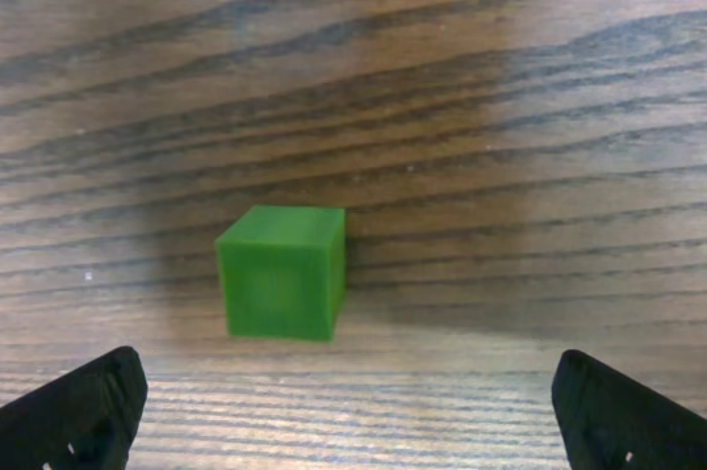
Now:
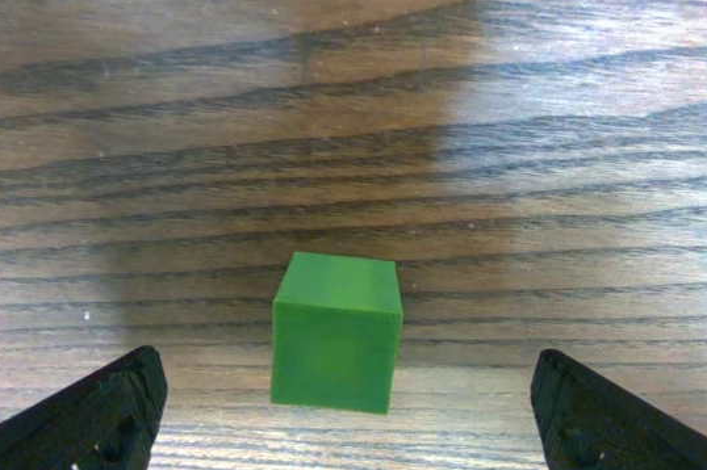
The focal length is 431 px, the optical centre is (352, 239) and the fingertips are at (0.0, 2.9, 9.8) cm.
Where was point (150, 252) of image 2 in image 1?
[132, 216]
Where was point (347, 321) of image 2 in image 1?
[281, 256]
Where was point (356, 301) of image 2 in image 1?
[292, 240]
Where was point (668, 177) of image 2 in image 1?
[599, 103]
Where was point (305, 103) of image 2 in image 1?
[243, 66]
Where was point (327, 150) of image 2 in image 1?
[269, 108]
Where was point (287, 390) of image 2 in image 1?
[239, 323]
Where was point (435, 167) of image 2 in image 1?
[367, 115]
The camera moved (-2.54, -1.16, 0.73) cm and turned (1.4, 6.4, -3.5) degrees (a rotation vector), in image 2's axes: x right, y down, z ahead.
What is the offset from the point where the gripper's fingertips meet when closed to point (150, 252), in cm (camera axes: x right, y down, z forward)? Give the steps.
Match in image 1: (132, 216)
Lens distortion: small
Corrected for the turn = (132, 216) rotated by (-1.4, -6.4, 3.5) degrees = (69, 210)
Parallax in x = 69 − 150 = -81 px
Pixels from centre = 69 − 352 = -283 px
Depth = (focal length × move right − pixels from centre × move ahead) / parallax = (431 × (-2.54) − (-283) × 0.73) / (-81) = (-1094.74 − (-206.59)) / (-81) = -888.15 / (-81) = 11.0 cm
Right of the camera = (x − centre x) × depth / focal length = (150 − 352) × 11.0 / 431 = -5.2 cm
Down from the camera = (y − centre y) × depth / focal length = (252 − 239) × 11.0 / 431 = 0.3 cm
Offset = (right, down, depth) − fingertips = (-5.2, 0.3, 11.0) − (0.0, 2.9, 9.8) = (-5.2, -2.6, 1.2) cm
Between the fingers? no
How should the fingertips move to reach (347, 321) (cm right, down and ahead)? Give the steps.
Match in image 1: (281, 256)
Lens distortion: small
Corrected for the turn = (281, 256) rotated by (-1.4, -6.4, 3.5) degrees = (229, 261)
Parallax in x = 229 − 347 = -118 px
Pixels from centre = 229 − 352 = -123 px
Depth = (focal length × move right − pixels from centre × move ahead) / parallax = (431 × (-2.54) − (-123) × 0.73) / (-118) = (-1094.74 − (-89.79)) / (-118) = -1004.95 / (-118) = 8.5 cm
Right of the camera = (x − centre x) × depth / focal length = (347 − 352) × 8.5 / 431 = -0.1 cm
Down from the camera = (y − centre y) × depth / focal length = (321 − 239) × 8.5 / 431 = 1.6 cm
Offset = (right, down, depth) − fingertips = (-0.1, 1.6, 8.5) − (0.0, 2.9, 9.8) = (-0.1, -1.3, -1.3) cm
Between the fingers? no
